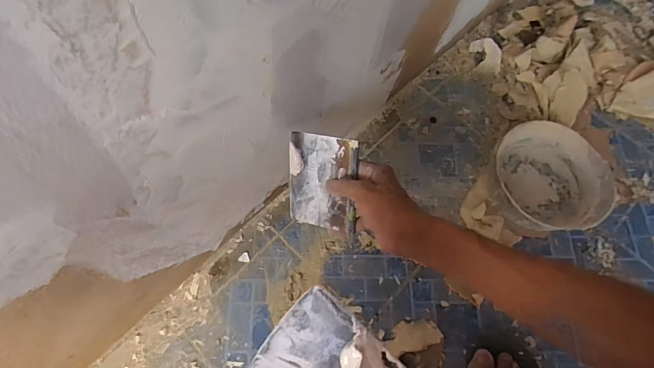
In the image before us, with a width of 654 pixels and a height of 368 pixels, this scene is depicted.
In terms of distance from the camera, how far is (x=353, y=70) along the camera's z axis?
20.61 inches

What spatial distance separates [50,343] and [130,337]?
156mm

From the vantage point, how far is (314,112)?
52.0cm

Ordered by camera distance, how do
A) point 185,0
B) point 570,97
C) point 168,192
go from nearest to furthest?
point 185,0, point 168,192, point 570,97

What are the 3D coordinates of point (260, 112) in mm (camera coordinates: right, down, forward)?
(-72, -77, 408)

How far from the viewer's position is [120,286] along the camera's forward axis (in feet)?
1.476

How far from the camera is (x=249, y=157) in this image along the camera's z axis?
460 millimetres

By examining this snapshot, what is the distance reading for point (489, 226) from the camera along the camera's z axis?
634mm

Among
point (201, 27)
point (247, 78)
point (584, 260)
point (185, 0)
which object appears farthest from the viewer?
point (584, 260)

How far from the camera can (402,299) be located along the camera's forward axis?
1.971ft

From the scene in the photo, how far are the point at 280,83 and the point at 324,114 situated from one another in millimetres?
153

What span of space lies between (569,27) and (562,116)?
0.637 ft

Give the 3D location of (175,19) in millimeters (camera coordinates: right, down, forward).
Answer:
(-97, -105, 242)

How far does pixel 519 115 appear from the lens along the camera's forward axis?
72.6 cm

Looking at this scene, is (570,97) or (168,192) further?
(570,97)

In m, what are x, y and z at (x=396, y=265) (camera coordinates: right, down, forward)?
(0.113, 0.133, 0.618)

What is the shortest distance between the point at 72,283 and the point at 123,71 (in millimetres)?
245

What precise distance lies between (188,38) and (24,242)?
19.2 centimetres

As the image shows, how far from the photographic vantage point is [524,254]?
30.8 centimetres

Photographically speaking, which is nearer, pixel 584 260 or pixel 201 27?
pixel 201 27

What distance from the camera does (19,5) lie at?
0.570ft

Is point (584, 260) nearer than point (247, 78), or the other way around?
point (247, 78)

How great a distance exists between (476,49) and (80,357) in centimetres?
85.7
